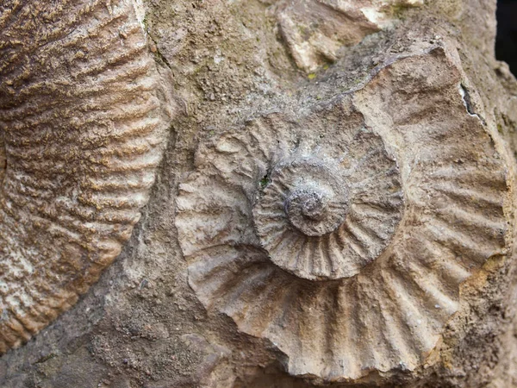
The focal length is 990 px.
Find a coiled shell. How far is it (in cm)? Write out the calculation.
Pixel: (349, 222)
Opposite edges: (207, 307), (491, 136)
Apparent size = √((491 - 207)² + (307 - 136)²) = 332 px
Actual size ≈ 12.0 cm
Distance from the camera = focal length · actual size / apparent size = 990 · 12.0 / 332 = 35.8 cm
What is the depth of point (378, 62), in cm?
35.7
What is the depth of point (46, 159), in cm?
36.2
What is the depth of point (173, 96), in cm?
36.4
